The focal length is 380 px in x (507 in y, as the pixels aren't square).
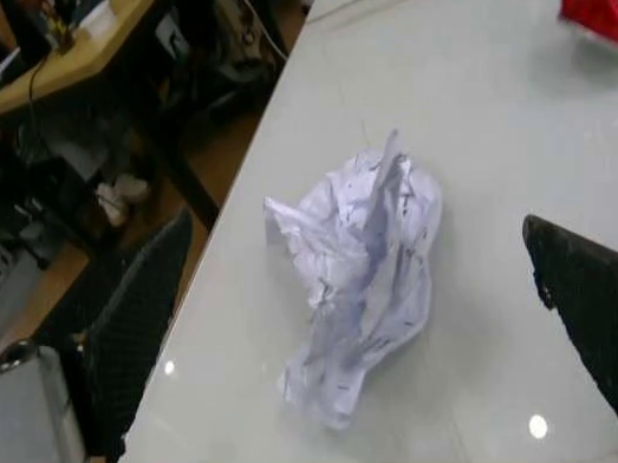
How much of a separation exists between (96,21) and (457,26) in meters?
1.106

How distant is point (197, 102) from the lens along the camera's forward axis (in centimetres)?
191.9

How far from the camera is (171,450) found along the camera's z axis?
245mm

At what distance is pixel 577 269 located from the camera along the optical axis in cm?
9.3

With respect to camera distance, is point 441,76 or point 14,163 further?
point 14,163

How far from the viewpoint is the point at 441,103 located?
28.9 cm

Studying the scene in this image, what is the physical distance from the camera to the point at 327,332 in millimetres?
180

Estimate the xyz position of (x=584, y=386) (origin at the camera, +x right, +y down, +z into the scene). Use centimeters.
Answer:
(12.1, 5.1, 16.5)

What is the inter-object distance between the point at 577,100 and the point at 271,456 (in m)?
0.248

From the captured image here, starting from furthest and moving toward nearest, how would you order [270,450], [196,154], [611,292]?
[196,154], [270,450], [611,292]

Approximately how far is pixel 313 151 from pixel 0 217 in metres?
2.020

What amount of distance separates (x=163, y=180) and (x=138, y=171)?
0.426ft

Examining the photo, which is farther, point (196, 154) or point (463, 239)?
point (196, 154)

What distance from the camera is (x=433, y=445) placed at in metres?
0.181

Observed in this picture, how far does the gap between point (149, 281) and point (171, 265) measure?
0.012 metres

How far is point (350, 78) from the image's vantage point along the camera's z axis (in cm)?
36.0

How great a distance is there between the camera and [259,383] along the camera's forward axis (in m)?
0.241

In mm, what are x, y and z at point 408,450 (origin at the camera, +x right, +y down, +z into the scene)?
(48, 79, 185)

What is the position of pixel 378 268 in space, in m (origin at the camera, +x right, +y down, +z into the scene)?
(0.034, 0.013, 0.186)

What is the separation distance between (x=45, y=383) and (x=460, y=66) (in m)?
0.311

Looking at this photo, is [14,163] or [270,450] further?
[14,163]

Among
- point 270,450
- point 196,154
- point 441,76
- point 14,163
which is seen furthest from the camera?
point 196,154

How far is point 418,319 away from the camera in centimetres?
21.0
